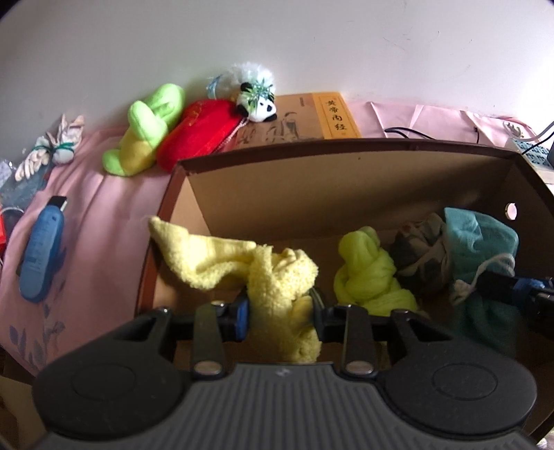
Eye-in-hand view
Input: Roughly how far is the yellow towel at (222, 263) from the red pouch at (201, 135) in the actual scene? In millimetres, please. Answer in JSON.
Output: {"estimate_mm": 245}
Input: distance camera the panda toy at (258, 104)
In millimetres, please. Answer in JSON.
Output: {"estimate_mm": 357}
Input: how far the green plush at (149, 128) from the brown cardboard box at (312, 194)
In millimetres, please. Answer in JSON.
Output: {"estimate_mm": 256}
Input: As seen in the photo, which lies farther from the camera: the red pouch at (201, 135) or the tan book at (312, 118)? Answer in JSON.
Output: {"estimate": "tan book"}
